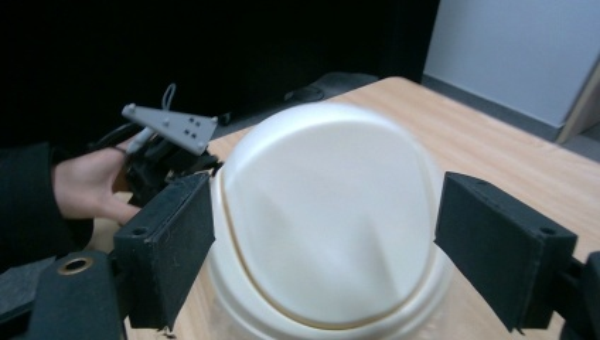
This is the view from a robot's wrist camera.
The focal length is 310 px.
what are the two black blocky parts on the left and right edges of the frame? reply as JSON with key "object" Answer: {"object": "gripper fingers"}
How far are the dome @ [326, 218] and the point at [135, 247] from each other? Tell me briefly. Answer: About 8.2 centimetres apart.
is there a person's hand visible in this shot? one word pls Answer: Yes
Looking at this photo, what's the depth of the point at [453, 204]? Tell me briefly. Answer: Somewhere near 9.2 centimetres.
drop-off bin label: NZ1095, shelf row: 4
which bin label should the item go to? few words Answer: Bin NZ1095
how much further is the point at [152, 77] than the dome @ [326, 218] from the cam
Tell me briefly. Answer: Around 108.8 centimetres deeper.
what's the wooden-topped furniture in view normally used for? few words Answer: Putting or working on things
